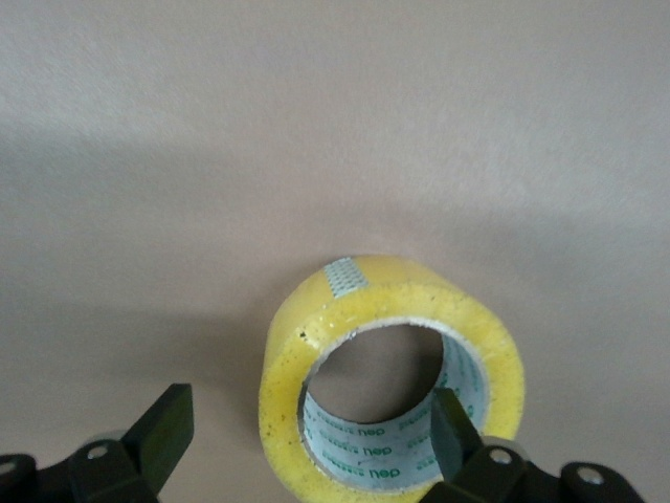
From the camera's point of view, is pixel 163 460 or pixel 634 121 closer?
pixel 163 460

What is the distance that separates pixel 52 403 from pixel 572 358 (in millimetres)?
265

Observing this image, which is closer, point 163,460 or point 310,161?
point 163,460

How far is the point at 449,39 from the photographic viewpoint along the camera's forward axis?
0.18m

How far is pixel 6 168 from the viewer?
169 mm

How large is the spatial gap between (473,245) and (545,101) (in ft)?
0.25

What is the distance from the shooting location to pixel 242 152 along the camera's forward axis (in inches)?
7.05

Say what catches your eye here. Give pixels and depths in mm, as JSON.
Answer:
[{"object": "pale printed inner core", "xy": [377, 452], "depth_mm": 193}, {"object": "tape", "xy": [391, 369], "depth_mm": 208}]

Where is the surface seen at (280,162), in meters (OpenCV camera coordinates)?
(-0.026, -0.042, 0.182)

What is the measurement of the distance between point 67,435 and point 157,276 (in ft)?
0.30

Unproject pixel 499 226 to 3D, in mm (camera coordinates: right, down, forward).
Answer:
(80, -14, 200)

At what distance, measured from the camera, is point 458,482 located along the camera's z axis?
92 millimetres

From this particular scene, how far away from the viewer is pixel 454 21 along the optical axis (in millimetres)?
179

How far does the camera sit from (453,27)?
0.18 m

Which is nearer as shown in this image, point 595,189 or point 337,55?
point 337,55

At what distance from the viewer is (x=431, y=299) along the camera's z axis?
150 millimetres

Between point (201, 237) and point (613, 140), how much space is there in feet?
0.67

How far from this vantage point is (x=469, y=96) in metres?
0.19
